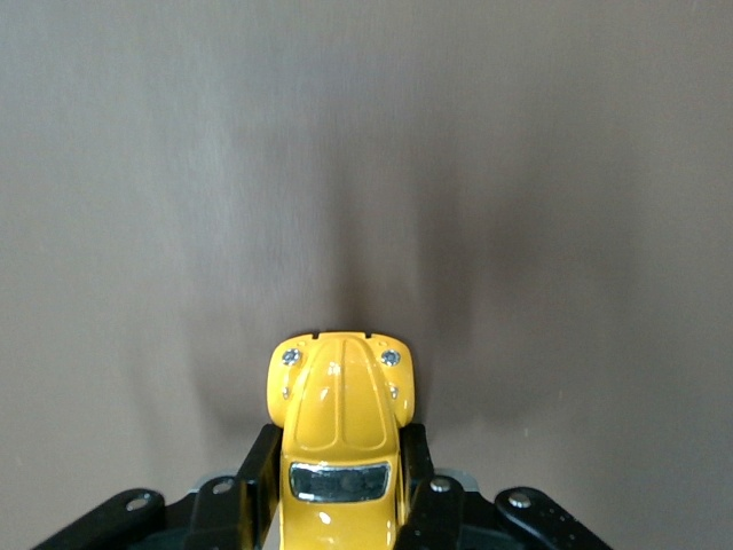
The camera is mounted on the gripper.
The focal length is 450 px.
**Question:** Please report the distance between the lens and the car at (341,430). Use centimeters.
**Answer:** 12.8 cm

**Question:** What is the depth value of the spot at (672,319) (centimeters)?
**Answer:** 15.4 cm

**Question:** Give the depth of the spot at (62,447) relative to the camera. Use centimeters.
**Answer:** 15.7 cm

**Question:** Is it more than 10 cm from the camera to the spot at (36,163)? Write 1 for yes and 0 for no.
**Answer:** 1

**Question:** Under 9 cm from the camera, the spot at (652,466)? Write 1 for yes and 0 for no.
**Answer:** 0

